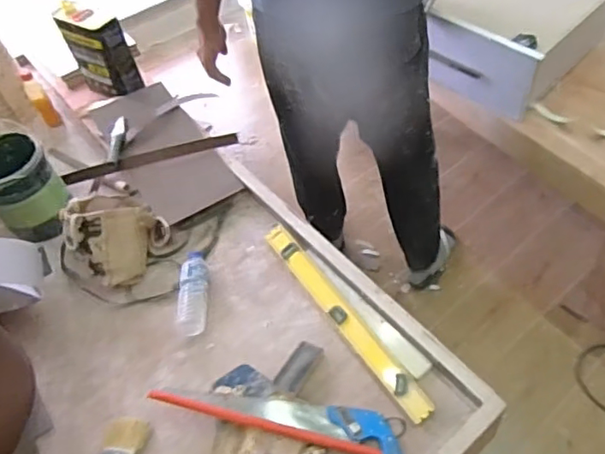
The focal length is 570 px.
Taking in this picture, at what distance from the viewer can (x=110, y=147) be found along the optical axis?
1635 millimetres

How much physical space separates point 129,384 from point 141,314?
172 mm

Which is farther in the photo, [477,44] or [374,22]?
[477,44]

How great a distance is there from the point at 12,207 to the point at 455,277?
1.219 metres

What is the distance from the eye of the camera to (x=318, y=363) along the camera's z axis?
1.212 metres

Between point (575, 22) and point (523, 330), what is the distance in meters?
0.856

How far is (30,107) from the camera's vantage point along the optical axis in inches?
74.89

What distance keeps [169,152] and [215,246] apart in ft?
1.043

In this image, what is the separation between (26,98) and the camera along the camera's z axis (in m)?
1.896

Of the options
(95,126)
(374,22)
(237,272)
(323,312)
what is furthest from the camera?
(95,126)

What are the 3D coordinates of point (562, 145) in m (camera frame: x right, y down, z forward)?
(0.629, -0.198, 1.291)

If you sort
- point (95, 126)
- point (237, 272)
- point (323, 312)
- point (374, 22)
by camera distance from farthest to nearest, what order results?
point (95, 126) > point (237, 272) > point (323, 312) > point (374, 22)

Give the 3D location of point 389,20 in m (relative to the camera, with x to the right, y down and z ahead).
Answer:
(0.177, -0.409, 1.117)

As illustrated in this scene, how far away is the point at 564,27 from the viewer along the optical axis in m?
1.326

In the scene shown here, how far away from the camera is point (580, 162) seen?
1.252 meters

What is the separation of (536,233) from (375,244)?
61.0cm

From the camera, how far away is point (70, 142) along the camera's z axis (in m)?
1.926

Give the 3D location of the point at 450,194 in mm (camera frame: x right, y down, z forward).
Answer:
(498, -111, 1842)

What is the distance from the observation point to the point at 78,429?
124.1 cm

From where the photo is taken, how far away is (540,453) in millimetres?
1392

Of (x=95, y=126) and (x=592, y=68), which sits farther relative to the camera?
(x=95, y=126)

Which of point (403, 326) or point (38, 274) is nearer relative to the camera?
point (403, 326)

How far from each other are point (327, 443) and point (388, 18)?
84.2cm
